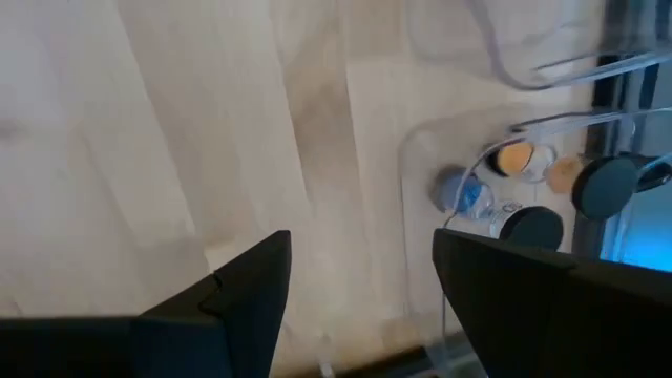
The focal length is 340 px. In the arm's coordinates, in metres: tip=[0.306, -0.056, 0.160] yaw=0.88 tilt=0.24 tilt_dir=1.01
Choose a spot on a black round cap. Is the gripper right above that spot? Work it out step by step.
Black round cap: at (605, 184)
Where the gripper would land: (296, 141)
Gap right in the picture: about 0.196 m
Gap up in the picture: about -0.017 m
Picture right, in the arm's axes = (cos(yaw), sin(yaw)) = (cos(0.88), sin(0.88)) = (0.637, 0.771)
Picture up, in the arm's axes = (-sin(yaw), cos(yaw)) = (-0.771, 0.637)
Move = gap right * picture right + gap up * picture up = 0.196 * (0.637, 0.771) + (-0.017) * (-0.771, 0.637) = (0.138, 0.140) m
Target = tip + move = (0.306, -0.056) + (0.138, 0.140) = (0.444, 0.084) m
Distance to move = sqrt(0.138^2 + 0.140^2) = 0.197 m
Lined up (within 0.02 m)? 0.197 >= 0.02, so no
